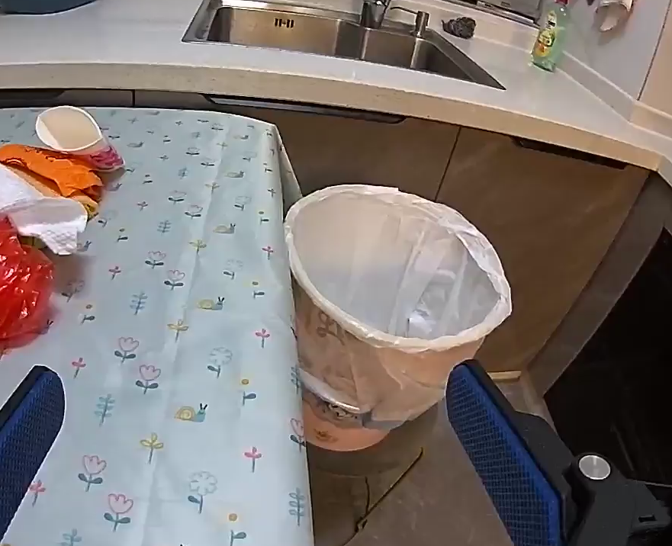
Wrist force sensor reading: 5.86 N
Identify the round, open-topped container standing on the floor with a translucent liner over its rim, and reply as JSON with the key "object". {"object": "trash bin"}
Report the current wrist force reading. The wrist force sensor reads 5.86 N.
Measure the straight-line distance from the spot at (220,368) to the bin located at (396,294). 37cm
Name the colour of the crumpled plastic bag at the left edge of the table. Red
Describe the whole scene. This is a kitchen with a sink set into a pale countertop above brown cabinets. In front of them are a lined trash bin and a table with a flower-and-snail patterned cover, with a paper cup, some cloths or tissues and a red plastic bag on its left side. Two blue-padded gripper fingers reach in from the bottom of the view.
